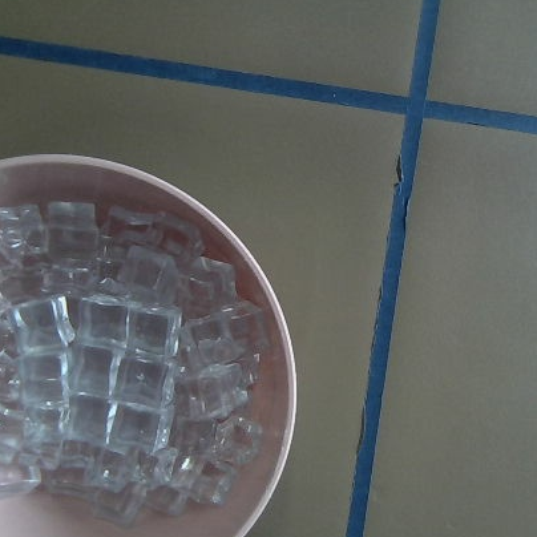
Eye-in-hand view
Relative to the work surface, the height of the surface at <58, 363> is 55 mm.
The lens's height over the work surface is 363 mm.
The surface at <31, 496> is 40 mm above the work surface.
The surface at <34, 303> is 57 mm above the work surface.
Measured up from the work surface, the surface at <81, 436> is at 54 mm.
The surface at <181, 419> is 51 mm above the work surface.
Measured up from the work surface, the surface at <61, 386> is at 56 mm.
